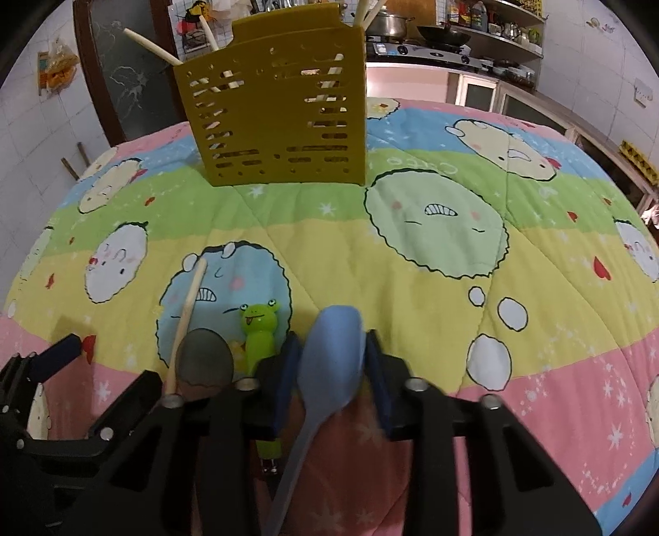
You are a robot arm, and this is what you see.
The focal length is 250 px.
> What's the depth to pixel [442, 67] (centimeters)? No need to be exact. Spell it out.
eighty-four centimetres
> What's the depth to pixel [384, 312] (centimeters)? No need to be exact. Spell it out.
thirteen centimetres
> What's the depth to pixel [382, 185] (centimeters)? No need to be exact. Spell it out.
nineteen centimetres
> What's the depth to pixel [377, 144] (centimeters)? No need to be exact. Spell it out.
twenty-four centimetres
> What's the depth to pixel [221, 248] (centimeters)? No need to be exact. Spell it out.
seventeen centimetres
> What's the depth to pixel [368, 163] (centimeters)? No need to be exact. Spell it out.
twenty-two centimetres
